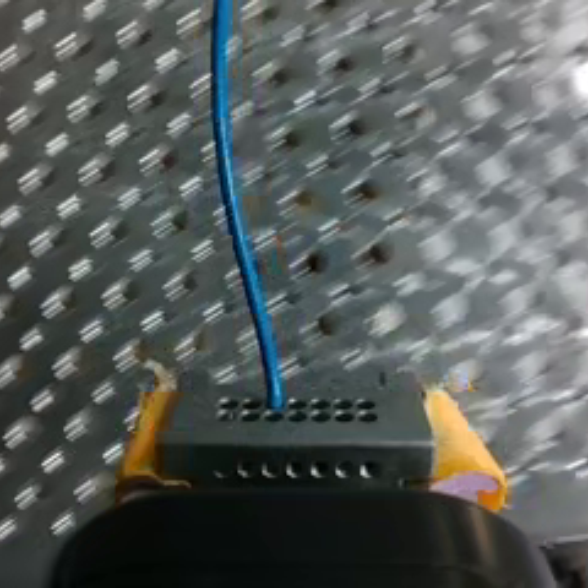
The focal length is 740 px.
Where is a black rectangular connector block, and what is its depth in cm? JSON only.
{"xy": [349, 437], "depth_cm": 11.2}
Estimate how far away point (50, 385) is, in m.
0.234
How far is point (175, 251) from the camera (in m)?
0.229
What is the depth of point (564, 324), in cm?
21.7
